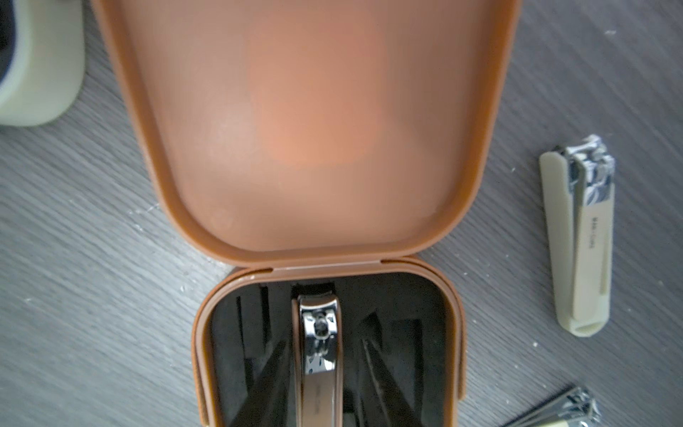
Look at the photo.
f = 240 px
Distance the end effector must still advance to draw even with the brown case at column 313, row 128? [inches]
0.6
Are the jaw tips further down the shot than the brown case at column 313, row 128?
yes
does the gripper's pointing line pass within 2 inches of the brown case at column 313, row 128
no
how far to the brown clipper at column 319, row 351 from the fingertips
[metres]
0.018
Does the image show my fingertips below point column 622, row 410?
no
